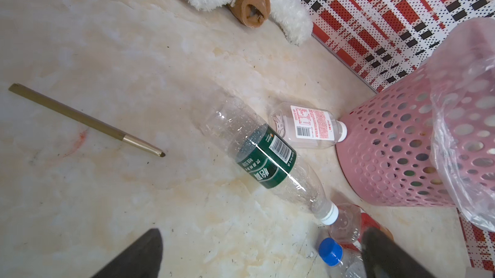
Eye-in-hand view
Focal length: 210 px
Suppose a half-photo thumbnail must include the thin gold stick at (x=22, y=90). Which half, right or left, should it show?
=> left
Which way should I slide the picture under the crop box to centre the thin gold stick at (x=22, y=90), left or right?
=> right
